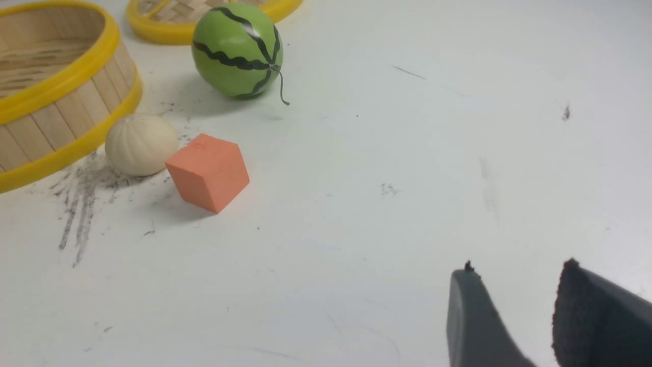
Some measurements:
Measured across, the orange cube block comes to 0.054 m.
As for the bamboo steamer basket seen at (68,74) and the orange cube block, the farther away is the bamboo steamer basket.
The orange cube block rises 0.035 m from the table.
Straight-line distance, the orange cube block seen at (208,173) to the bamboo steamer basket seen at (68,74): 0.158 m.
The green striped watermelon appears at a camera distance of 0.361 m.
